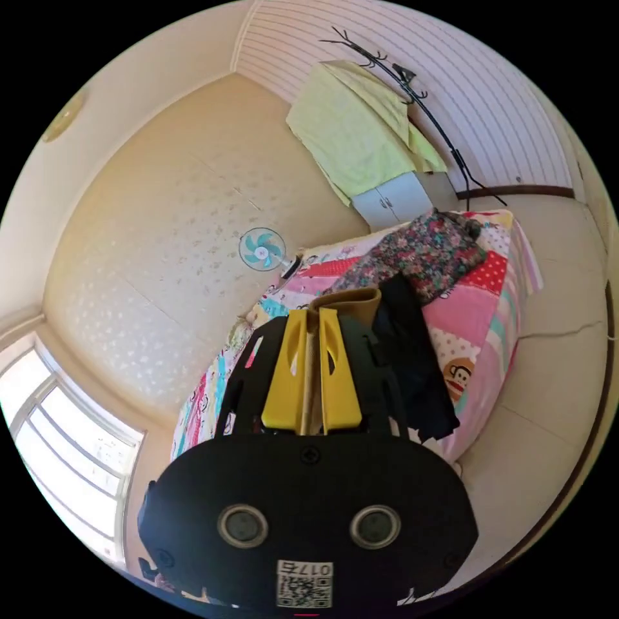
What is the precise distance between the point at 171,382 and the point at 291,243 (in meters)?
2.062

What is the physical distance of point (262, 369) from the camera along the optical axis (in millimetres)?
77

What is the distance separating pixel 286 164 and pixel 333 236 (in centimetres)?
100.3

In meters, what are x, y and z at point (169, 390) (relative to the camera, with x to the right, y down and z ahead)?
(-1.624, 0.848, 1.612)

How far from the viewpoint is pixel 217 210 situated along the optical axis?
1478 millimetres

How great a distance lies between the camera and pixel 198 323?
1647 mm

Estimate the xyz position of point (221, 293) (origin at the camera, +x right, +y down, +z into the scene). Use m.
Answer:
(-0.897, -0.240, 1.686)

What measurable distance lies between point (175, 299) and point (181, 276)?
9.44 inches

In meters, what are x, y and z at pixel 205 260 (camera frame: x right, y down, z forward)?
(-1.038, -0.552, 1.561)

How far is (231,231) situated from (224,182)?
1.781 ft

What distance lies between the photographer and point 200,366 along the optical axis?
67.85 inches

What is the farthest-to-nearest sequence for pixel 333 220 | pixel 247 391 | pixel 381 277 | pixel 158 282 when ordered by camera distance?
1. pixel 333 220
2. pixel 158 282
3. pixel 381 277
4. pixel 247 391

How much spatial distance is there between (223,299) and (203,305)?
0.218 m

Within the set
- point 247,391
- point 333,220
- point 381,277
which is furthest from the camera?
point 333,220

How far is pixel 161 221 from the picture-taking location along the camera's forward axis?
50.22 inches

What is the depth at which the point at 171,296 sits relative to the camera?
1.493 m

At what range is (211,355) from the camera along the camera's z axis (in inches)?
68.94

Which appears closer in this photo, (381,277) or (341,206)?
(381,277)

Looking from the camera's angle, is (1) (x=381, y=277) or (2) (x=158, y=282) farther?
(2) (x=158, y=282)

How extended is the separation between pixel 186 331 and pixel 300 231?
161.2 centimetres

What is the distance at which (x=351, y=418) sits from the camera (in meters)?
0.061

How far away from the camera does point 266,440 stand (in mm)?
48

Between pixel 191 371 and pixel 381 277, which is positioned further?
pixel 191 371
